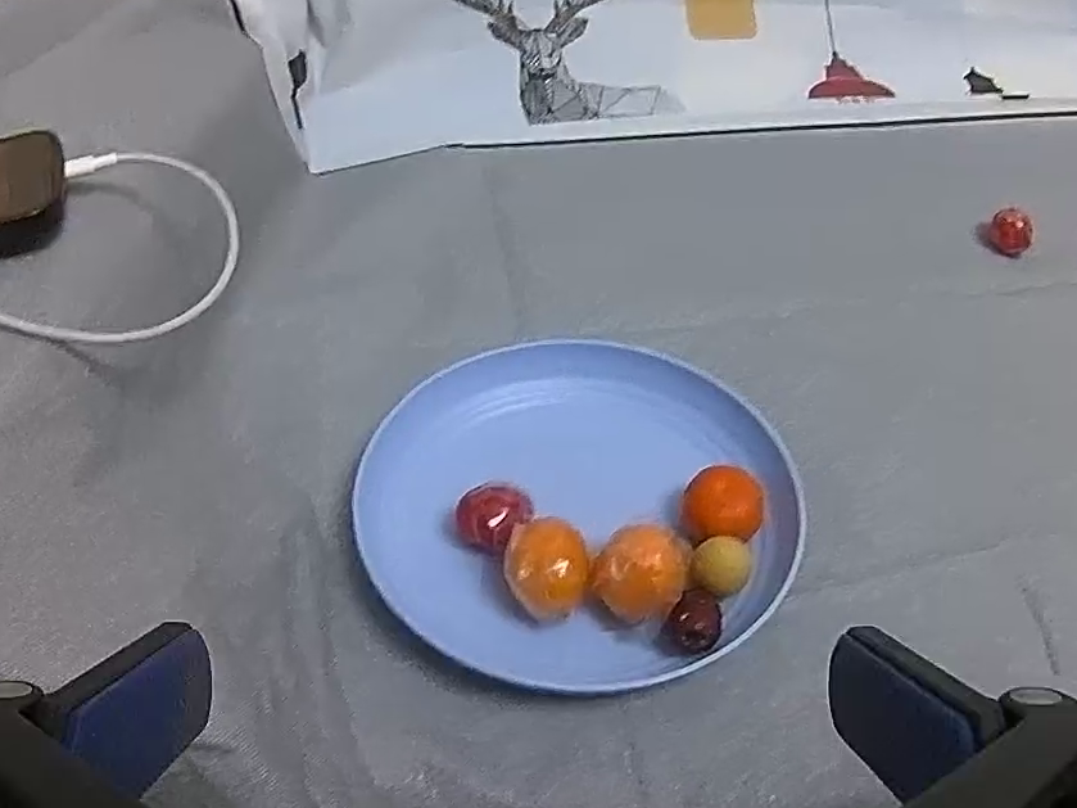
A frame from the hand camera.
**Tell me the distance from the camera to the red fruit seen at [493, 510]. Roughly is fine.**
41 cm from the camera.

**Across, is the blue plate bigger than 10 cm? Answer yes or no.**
yes

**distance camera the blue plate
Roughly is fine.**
Roughly 47 cm.

